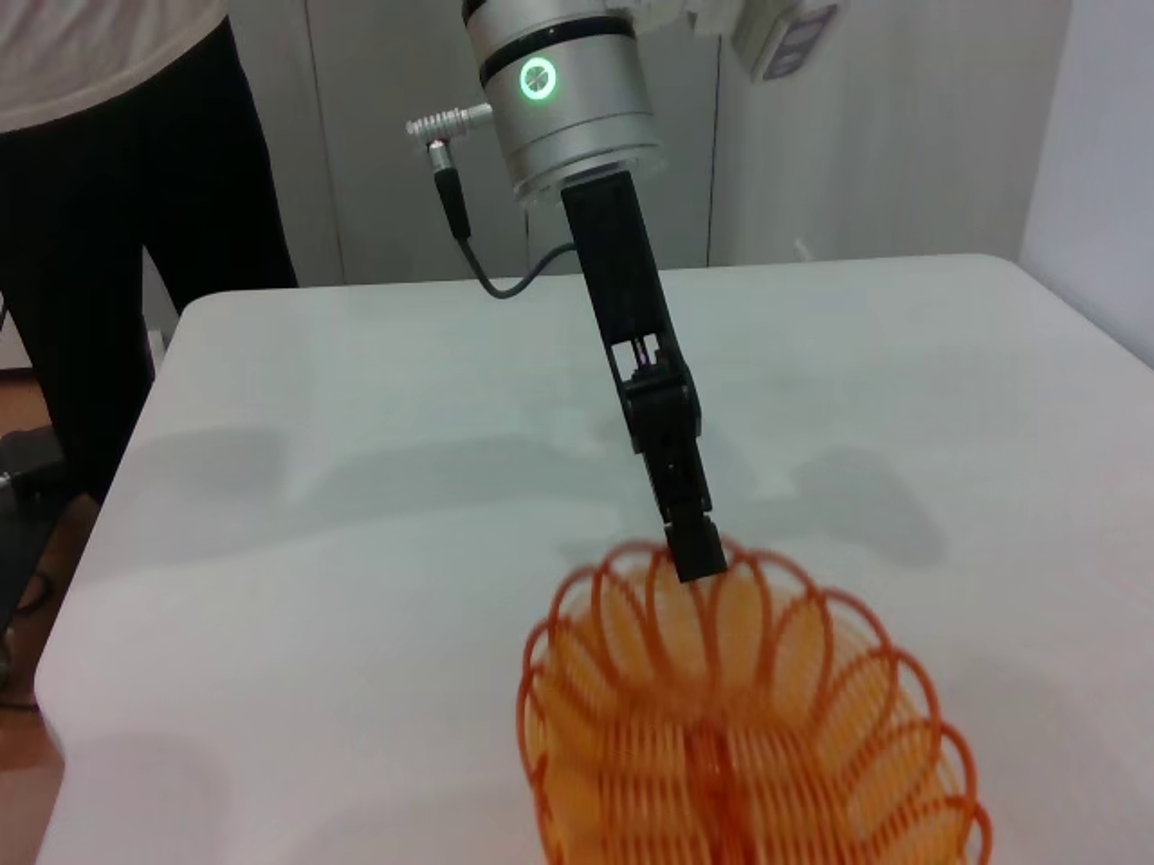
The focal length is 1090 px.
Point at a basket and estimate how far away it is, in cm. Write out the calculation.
Position in the image: (740, 716)
Edge pixels: (518, 703), (936, 703)
Span in the image = 936 - 518 = 418 px
Real span ~ 16.8 cm
Distance from the camera = focal length * real span / span in the image = 1090 * 16.8 / 418 = 43.8 cm
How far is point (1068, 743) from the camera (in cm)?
42.7
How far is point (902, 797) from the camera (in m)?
0.368
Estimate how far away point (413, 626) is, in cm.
47.3
